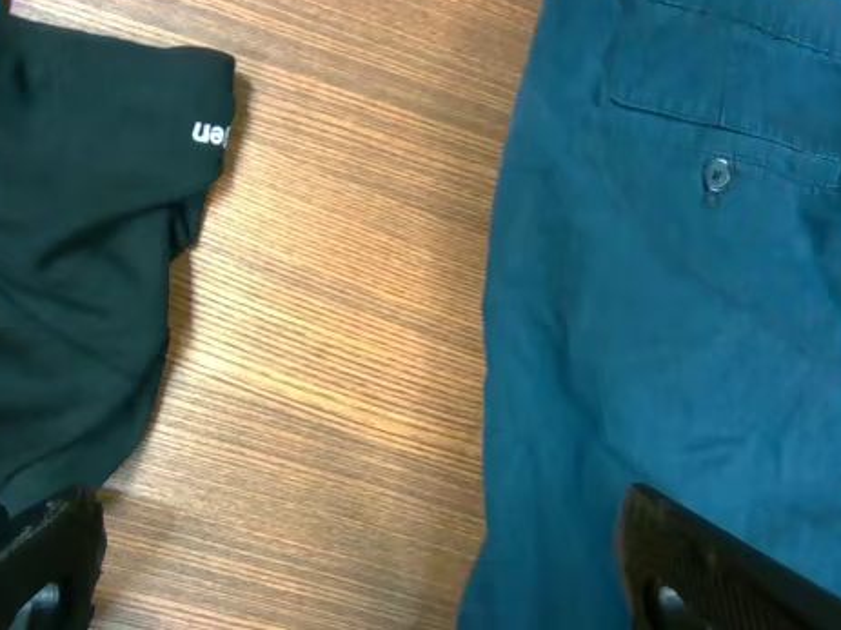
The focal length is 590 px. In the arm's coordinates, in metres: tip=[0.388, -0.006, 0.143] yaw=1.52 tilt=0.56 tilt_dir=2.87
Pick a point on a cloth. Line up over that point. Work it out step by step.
Cloth: pixel (716, 284)
Spot straight below the gripper: (309, 417)
Gap right in the picture: about 0.172 m
Gap up in the picture: about 0.059 m
Picture right, in the arm's axes = (cos(yaw), sin(yaw)) = (cos(1.52), sin(1.52)) = (0.051, 0.999)
Picture up, in the arm's axes = (-sin(yaw), cos(yaw)) = (-0.999, 0.051)
Move = gap right * picture right + gap up * picture up = 0.172 * (0.051, 0.999) + 0.059 * (-0.999, 0.051) = (-0.050, 0.175) m
New position = tip + move = (0.388, -0.006) + (-0.050, 0.175) = (0.338, 0.169) m
Distance to move = sqrt((-0.050)^2 + 0.175^2) = 0.182 m
Lined up to begin with (within 0.02 m)? 0.182 >= 0.02, so no
